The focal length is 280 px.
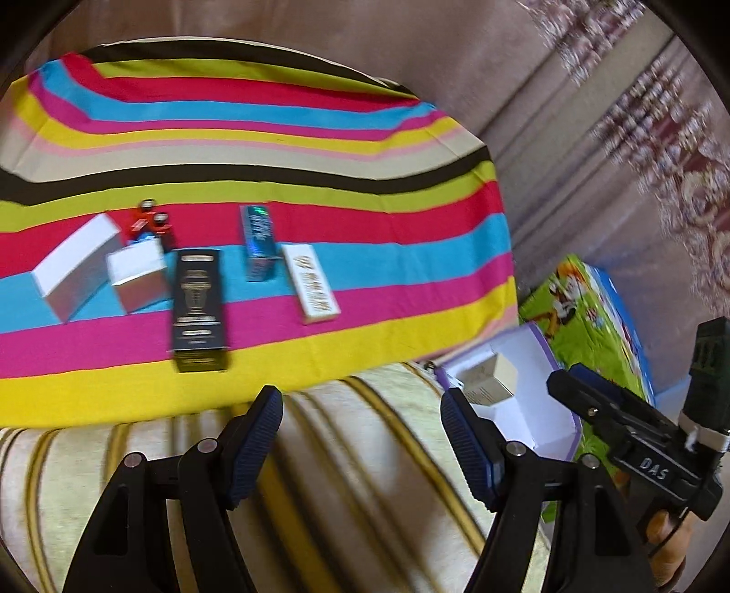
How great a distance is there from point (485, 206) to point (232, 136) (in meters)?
0.422

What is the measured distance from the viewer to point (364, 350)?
0.255 m

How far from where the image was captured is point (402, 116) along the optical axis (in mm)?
514

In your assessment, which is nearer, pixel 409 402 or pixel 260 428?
pixel 260 428

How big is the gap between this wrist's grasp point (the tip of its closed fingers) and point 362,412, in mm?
49

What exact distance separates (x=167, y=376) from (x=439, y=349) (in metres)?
0.264

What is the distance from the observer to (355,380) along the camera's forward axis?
0.213 m

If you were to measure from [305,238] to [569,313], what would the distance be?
2.240 ft

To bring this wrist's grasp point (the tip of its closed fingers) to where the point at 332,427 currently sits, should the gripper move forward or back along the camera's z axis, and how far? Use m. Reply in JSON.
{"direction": "forward", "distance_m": 0.026}

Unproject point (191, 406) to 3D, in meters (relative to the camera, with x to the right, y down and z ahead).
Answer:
(-0.117, 0.063, 0.163)

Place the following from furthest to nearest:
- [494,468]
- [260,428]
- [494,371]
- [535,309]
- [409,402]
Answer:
1. [535,309]
2. [494,371]
3. [409,402]
4. [260,428]
5. [494,468]

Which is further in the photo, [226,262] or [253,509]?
[226,262]

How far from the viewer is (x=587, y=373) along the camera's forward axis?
0.177 metres

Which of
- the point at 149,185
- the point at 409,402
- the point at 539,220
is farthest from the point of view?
the point at 539,220

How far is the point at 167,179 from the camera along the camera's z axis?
0.246 meters

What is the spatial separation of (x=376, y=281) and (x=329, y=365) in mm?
119

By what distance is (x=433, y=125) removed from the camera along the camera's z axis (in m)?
0.491

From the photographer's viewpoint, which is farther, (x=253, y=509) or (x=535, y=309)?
(x=535, y=309)

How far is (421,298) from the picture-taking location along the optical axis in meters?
0.330

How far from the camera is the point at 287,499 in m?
0.110

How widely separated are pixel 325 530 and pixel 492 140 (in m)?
0.772

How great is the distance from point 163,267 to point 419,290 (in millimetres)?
274

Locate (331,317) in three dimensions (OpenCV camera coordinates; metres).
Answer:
(-0.025, 0.002, 0.246)

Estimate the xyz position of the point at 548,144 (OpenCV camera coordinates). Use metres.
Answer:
(0.607, -0.552, 0.632)

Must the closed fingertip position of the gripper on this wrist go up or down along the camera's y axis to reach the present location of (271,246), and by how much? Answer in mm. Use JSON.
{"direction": "up", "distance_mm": 94}

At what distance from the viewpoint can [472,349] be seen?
1.067ft

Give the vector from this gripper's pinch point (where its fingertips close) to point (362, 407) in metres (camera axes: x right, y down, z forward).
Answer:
(0.001, 0.025, 0.046)
